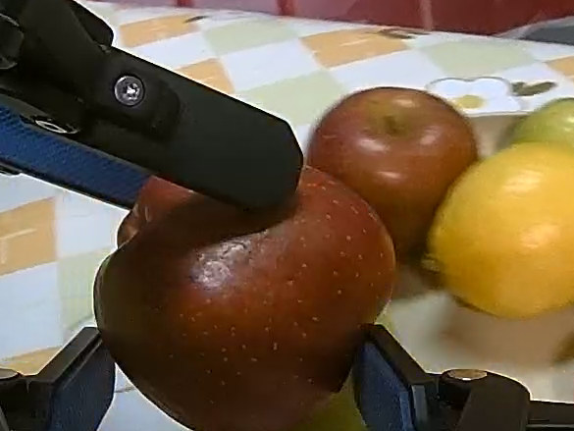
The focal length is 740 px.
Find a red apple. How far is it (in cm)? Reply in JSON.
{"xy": [231, 316], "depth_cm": 12.1}
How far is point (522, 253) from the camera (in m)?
0.20
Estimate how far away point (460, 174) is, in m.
0.24
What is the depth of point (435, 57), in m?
0.41
